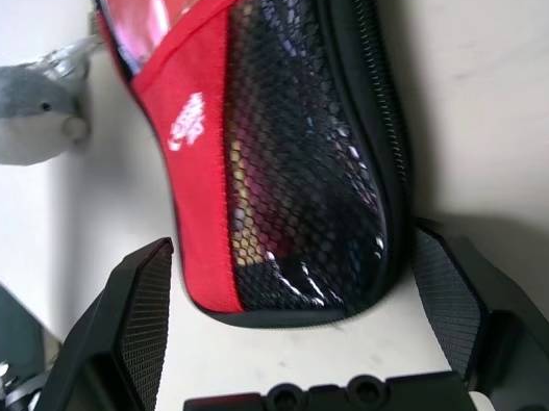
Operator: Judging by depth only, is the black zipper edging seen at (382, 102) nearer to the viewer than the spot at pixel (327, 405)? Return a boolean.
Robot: false
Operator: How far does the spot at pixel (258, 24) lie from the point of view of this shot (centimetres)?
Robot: I'd say 13.1cm.
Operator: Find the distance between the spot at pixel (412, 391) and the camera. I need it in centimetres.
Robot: Roughly 6.2cm.
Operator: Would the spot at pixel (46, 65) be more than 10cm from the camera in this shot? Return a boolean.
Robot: true
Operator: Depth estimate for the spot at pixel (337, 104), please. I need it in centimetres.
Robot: 11.6cm, roughly.
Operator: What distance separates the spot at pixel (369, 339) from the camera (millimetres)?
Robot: The depth is 147mm.
